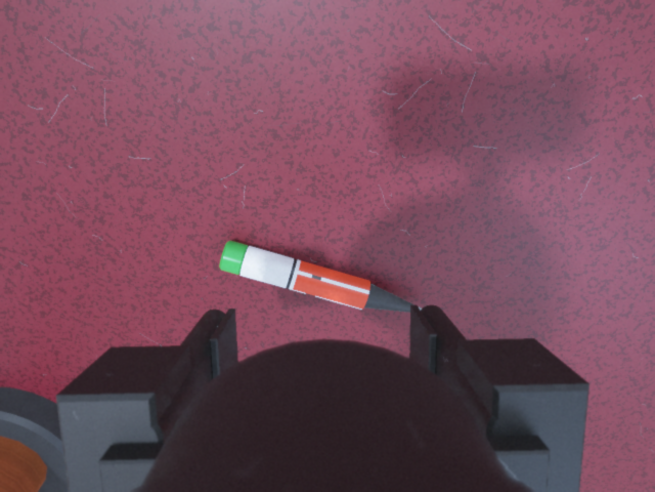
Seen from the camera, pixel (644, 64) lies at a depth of 17.3 cm.
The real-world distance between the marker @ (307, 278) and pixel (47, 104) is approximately 13.5 cm.
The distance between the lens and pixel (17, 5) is 17.7 cm.
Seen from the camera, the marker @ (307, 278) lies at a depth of 21.4 cm.
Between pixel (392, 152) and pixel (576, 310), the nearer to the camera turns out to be pixel (392, 152).
